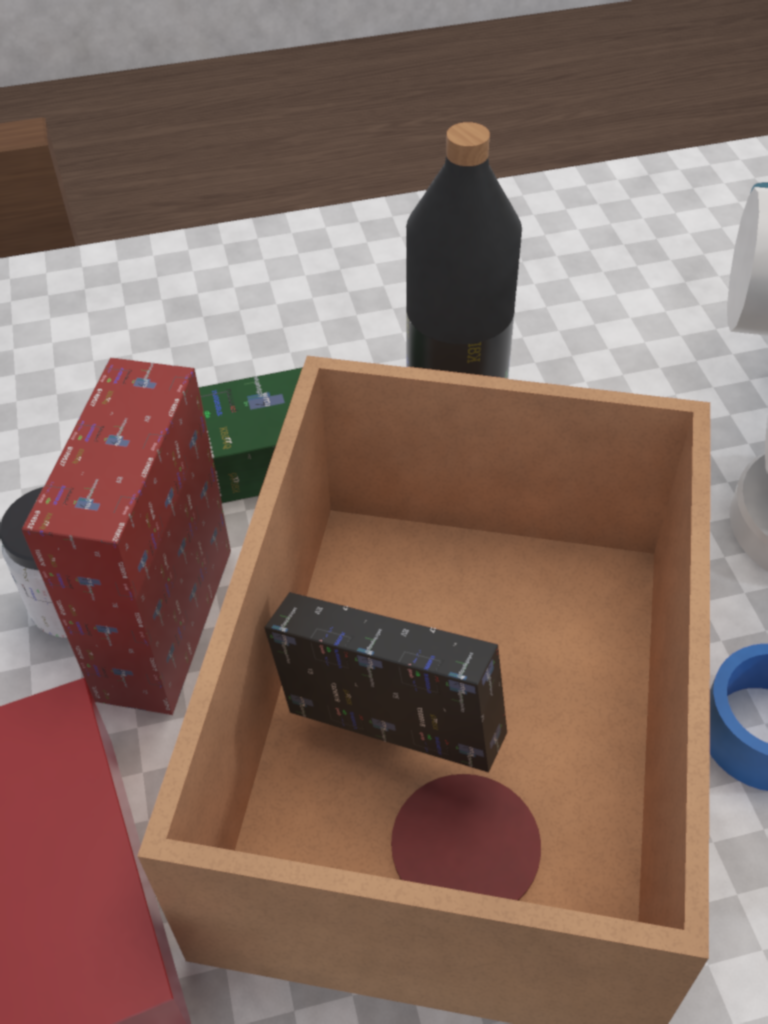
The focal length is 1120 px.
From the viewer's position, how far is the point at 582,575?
92.3cm

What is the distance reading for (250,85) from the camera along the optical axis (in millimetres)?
2689

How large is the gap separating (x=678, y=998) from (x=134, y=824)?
0.380m

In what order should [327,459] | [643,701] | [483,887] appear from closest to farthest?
1. [483,887]
2. [643,701]
3. [327,459]

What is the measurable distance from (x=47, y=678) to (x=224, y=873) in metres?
0.332

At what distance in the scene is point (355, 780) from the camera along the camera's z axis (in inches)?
31.87

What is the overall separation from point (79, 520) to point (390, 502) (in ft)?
1.040

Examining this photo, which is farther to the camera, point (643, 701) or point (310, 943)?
point (643, 701)

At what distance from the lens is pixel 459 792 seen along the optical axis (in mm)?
798

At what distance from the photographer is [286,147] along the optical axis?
2517 mm

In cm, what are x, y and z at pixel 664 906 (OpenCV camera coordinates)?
(16.1, 22.6, 64.5)

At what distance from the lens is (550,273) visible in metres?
1.177

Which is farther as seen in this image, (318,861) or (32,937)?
(318,861)

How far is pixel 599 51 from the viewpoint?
276.3 cm

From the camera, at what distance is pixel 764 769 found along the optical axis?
78.2 centimetres

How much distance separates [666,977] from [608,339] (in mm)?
667

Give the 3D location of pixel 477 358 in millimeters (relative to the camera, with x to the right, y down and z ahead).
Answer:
(74, -122, 893)
